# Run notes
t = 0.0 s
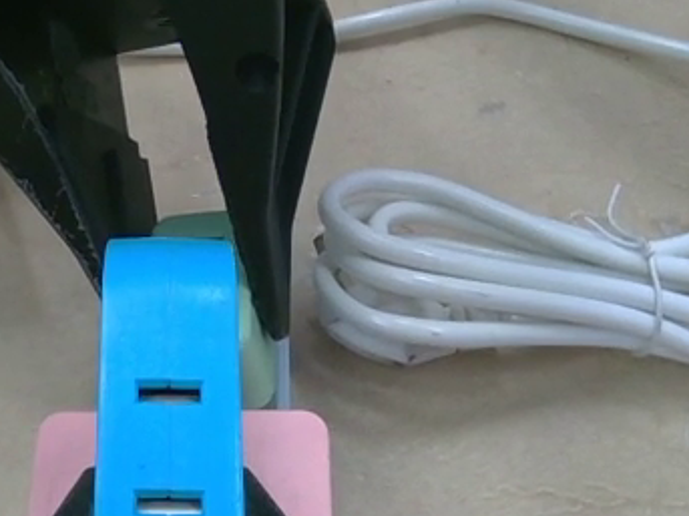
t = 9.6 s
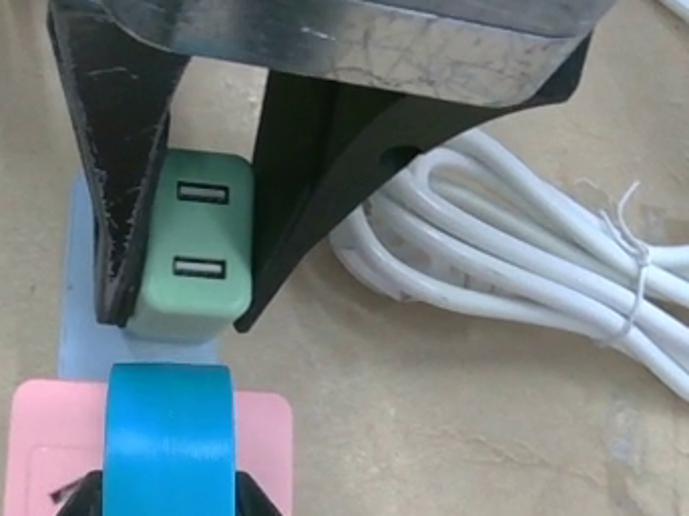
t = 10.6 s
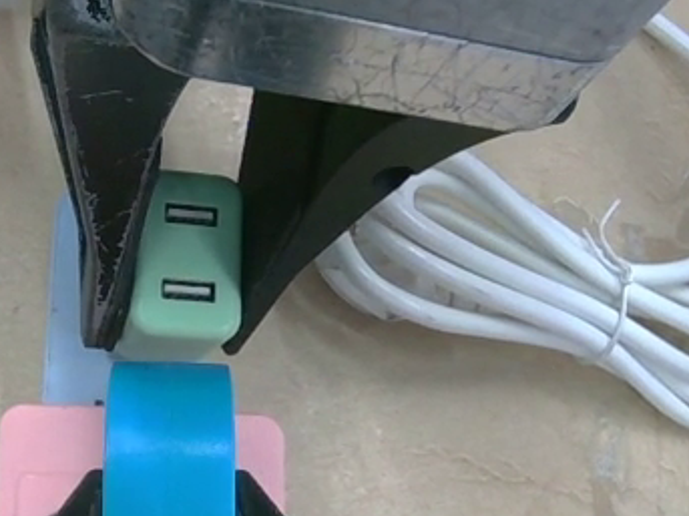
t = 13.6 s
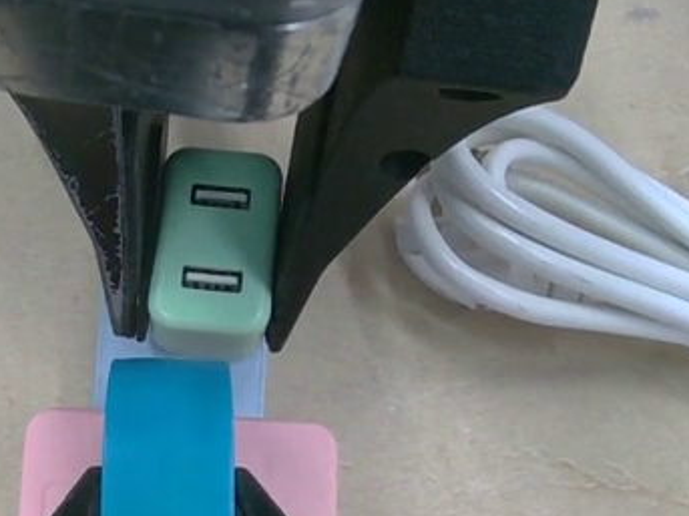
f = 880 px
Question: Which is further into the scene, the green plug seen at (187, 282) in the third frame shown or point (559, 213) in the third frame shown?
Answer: point (559, 213) in the third frame shown

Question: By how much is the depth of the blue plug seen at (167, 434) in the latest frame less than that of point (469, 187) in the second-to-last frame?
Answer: 16.6 centimeters

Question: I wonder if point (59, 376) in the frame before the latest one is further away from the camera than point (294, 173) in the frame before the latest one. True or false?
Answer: true

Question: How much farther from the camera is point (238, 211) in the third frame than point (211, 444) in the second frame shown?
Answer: 9.9 centimeters

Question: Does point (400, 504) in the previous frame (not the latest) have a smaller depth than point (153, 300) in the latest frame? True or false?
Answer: false

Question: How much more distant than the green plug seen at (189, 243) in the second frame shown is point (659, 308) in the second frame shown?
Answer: ~10.0 centimeters

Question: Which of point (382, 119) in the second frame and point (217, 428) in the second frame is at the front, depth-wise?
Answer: point (217, 428) in the second frame

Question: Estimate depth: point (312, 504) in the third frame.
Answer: ~26.5 centimeters

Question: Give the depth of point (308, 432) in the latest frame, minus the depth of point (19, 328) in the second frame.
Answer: -8.7 centimeters

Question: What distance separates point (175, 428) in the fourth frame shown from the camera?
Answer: ~10.9 centimeters

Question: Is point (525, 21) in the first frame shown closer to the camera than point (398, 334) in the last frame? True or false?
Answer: false

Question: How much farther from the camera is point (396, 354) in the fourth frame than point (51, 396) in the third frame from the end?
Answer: 9.0 centimeters

